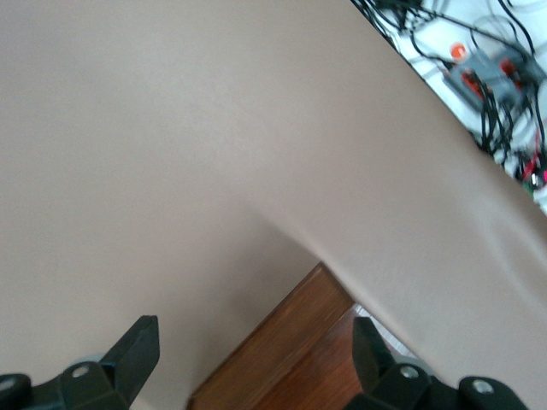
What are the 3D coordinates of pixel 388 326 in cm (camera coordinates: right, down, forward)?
(20.6, 21.7, 60.6)

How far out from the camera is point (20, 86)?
544 mm

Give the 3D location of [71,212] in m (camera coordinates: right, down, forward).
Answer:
(-0.350, 0.006, 0.561)

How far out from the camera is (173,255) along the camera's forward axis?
1.890 ft

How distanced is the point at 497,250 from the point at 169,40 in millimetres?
694

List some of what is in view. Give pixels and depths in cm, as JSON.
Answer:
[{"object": "connector box", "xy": [487, 69], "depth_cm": 57.3}]

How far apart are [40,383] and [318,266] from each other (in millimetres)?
530

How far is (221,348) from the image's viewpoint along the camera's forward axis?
0.59 metres

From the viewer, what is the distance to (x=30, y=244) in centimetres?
56.1

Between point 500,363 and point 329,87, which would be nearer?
point 329,87

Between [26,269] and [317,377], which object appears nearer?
[317,377]

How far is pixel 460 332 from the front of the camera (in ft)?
2.02

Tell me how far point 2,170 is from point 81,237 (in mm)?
169

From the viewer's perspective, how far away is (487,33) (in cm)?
58.7

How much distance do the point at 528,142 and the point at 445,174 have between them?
6.37 inches

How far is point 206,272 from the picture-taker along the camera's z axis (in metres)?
0.58

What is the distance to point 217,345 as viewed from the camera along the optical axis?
0.59 meters

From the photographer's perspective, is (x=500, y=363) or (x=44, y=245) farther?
(x=500, y=363)
